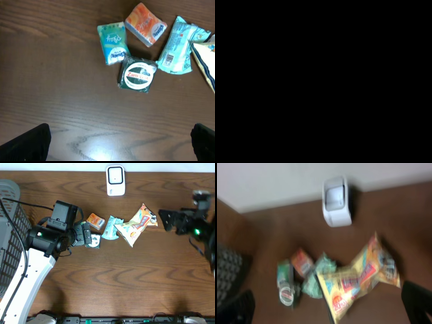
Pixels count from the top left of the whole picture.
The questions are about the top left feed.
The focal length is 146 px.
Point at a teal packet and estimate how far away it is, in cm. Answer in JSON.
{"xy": [178, 45], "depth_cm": 29.2}
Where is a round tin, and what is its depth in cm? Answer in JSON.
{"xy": [138, 76], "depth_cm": 27.7}
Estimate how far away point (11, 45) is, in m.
0.28
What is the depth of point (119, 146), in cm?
31.0
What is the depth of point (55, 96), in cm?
29.3
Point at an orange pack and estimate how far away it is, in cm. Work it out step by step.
Location: (146, 24)
Endpoints: (131, 13), (159, 37)
Apparent size = sqrt((159 - 131)^2 + (37 - 13)^2) = 37 px
Physical size ≈ 7.3 cm
Distance = focal length * physical size / apparent size = 146 * 7.3 / 37 = 28.8 cm
